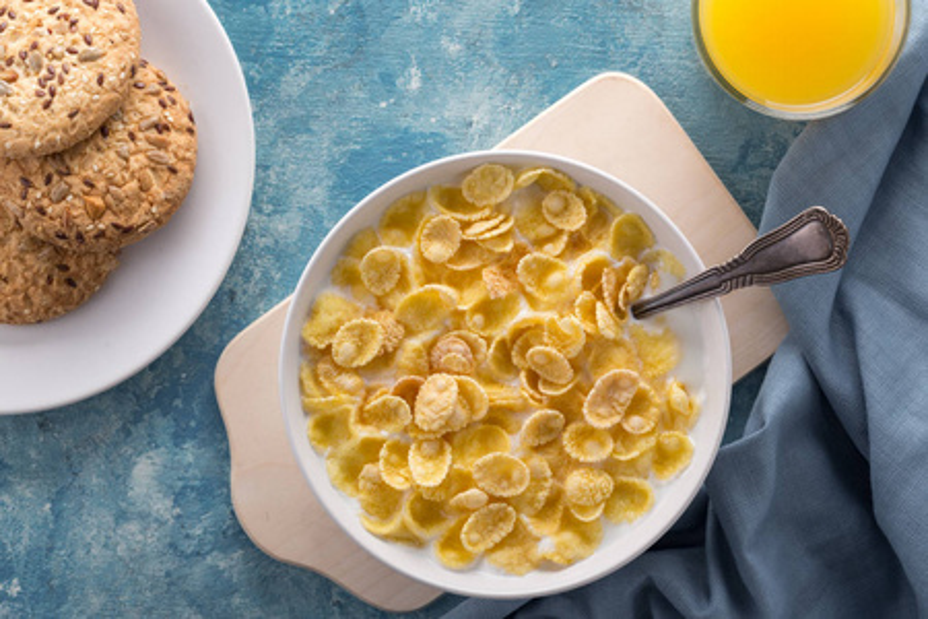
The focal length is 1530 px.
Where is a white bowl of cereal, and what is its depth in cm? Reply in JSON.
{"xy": [504, 374], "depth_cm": 56.3}
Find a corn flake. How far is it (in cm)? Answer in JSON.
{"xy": [454, 203], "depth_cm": 56.3}
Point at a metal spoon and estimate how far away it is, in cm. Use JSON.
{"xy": [766, 261], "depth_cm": 52.2}
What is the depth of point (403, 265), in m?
0.561
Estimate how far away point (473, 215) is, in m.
0.559
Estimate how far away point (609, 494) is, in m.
0.560
